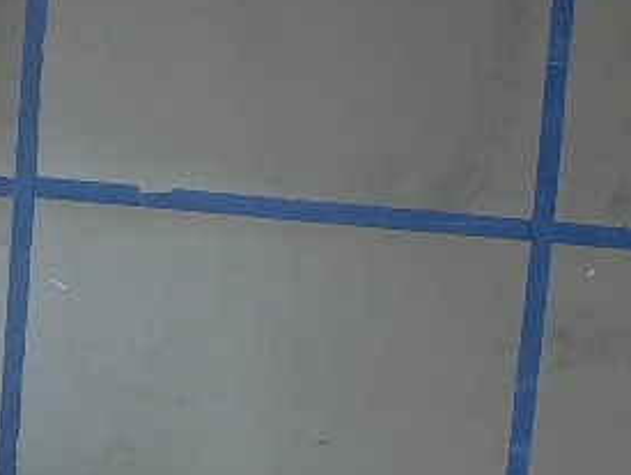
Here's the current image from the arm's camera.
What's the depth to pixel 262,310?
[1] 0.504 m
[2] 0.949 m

[1]

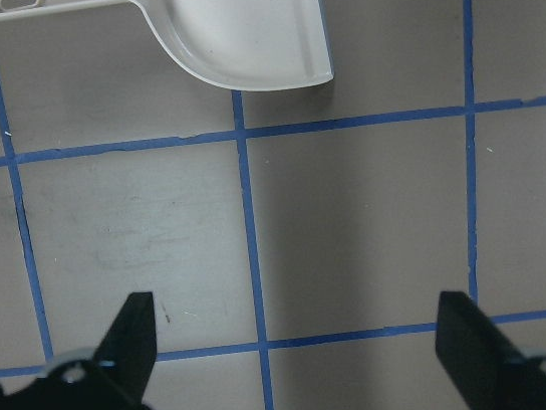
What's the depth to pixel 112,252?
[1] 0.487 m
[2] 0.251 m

[1]

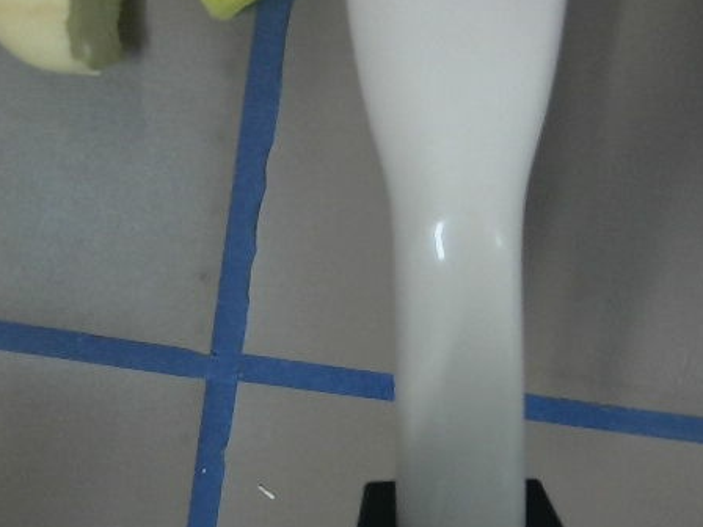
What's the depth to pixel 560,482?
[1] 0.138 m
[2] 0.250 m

[2]

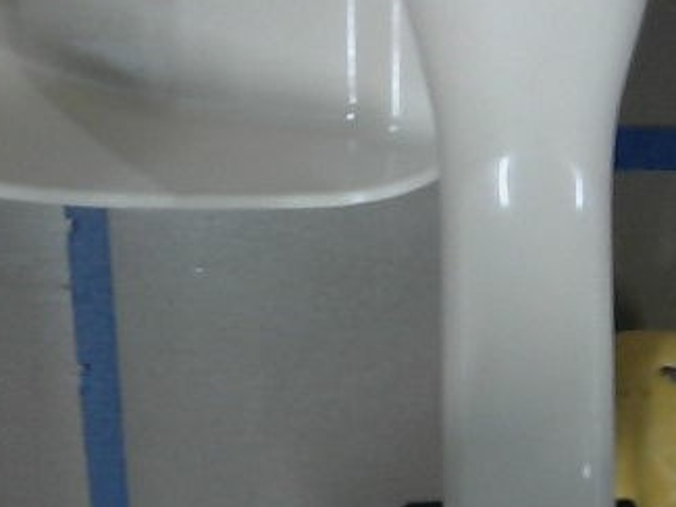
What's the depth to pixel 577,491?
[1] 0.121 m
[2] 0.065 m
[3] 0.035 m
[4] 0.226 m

[1]

